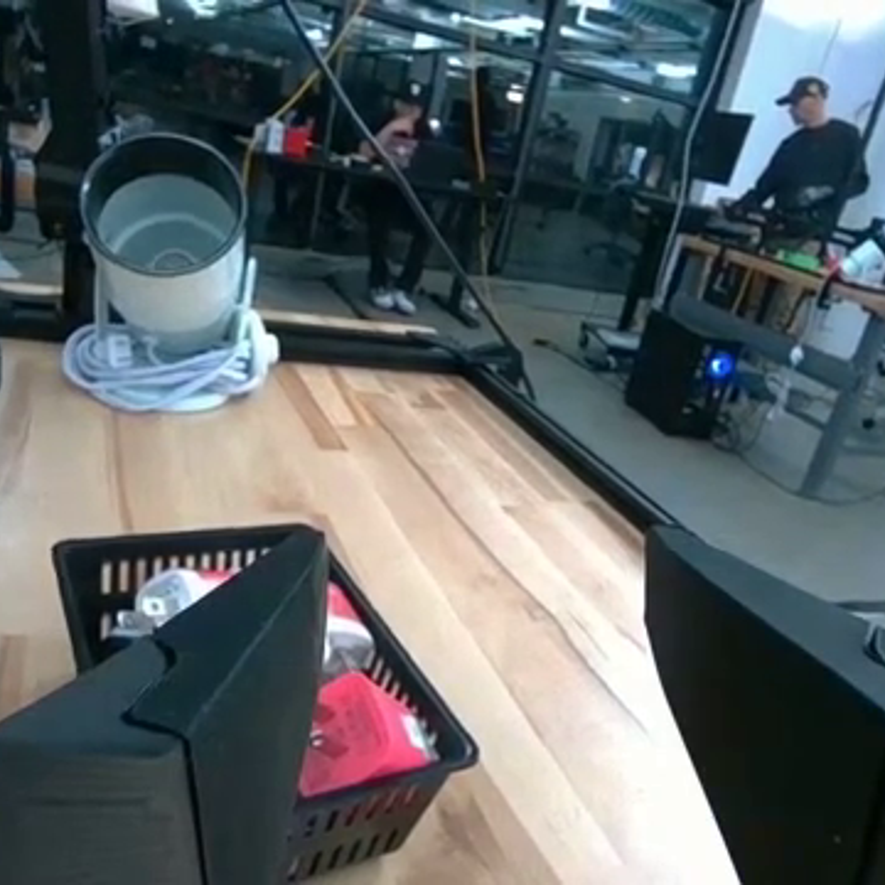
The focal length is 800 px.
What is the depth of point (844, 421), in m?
2.99
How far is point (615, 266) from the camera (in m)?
4.42
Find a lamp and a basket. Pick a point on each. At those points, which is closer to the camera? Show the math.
Lamp: at (170, 360), depth ≈ 61.9 cm
Basket: at (357, 822), depth ≈ 25.4 cm
Depths: 25.4 < 61.9
Closer to the camera: basket
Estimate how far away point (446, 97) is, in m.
3.88
